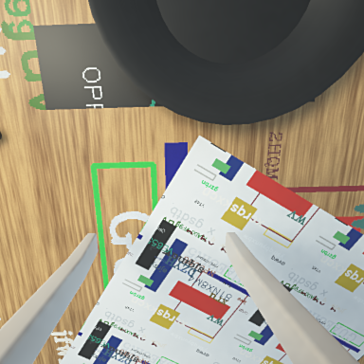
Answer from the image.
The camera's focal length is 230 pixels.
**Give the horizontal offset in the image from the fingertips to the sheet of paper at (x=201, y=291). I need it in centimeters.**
right by 3.0 centimeters

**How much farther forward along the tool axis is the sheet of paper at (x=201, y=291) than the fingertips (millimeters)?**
34 millimeters

